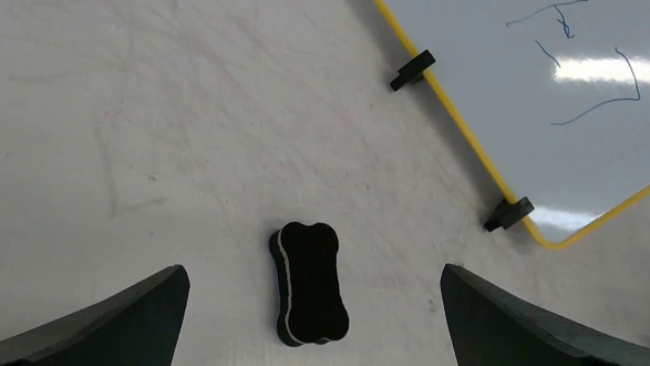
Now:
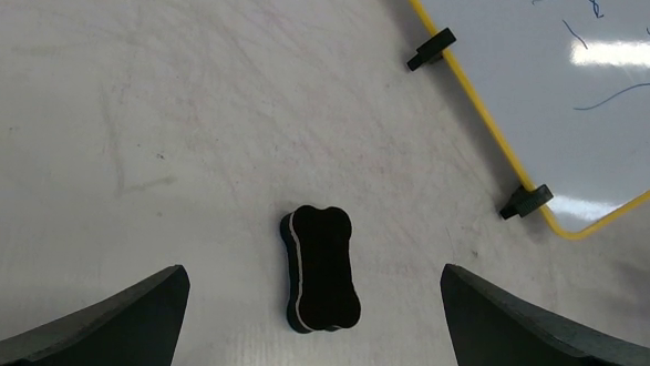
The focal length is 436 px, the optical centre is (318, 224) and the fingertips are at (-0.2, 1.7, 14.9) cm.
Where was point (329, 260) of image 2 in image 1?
[317, 274]
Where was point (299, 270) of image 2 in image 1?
[288, 284]
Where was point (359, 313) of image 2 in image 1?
[347, 325]
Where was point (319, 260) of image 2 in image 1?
[307, 274]
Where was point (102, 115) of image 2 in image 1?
[95, 140]
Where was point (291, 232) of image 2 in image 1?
[280, 248]
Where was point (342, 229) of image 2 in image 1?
[329, 243]
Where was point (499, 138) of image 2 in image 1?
[481, 153]
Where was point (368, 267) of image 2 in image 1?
[356, 281]
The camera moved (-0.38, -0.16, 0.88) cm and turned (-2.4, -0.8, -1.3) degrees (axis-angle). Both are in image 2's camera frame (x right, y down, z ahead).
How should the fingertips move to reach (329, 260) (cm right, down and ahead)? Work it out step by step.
Match in image 1: (317, 274)
Lens distortion: small
With the camera's turn undone = (317, 274) rotated by (2.4, 0.8, 1.3) degrees = (322, 256)
Parallax in x = 322 − 329 = -7 px, too small to triangulate
Depth by eye ≈ 24.7 cm
Right of the camera = (x − centre x) × depth ÷ focal length = (329 − 318) × 24.7 ÷ 436 = 0.6 cm
Down from the camera = (y − centre y) × depth ÷ focal length = (260 − 224) × 24.7 ÷ 436 = 2.0 cm
From the fingertips = (right, down, depth) − fingertips = (0.6, 2.0, 24.7) − (-0.2, 1.7, 14.9) = (0.8, 0.3, 9.8) cm
Between the fingers? no
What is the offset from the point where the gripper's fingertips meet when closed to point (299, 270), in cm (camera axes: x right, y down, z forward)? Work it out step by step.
Match in image 1: (288, 284)
Lens distortion: small
With the camera's turn undone = (288, 284) rotated by (2.4, 0.8, 1.3) degrees = (293, 265)
Parallax in x = 293 − 299 = -6 px, too small to triangulate
Depth by eye ≈ 23.8 cm
Right of the camera = (x − centre x) × depth ÷ focal length = (299 − 318) × 23.8 ÷ 436 = -1.0 cm
Down from the camera = (y − centre y) × depth ÷ focal length = (270 − 224) × 23.8 ÷ 436 = 2.5 cm
From the fingertips = (right, down, depth) − fingertips = (-1.0, 2.5, 23.8) − (-0.2, 1.7, 14.9) = (-0.8, 0.8, 8.9) cm
Between the fingers? no
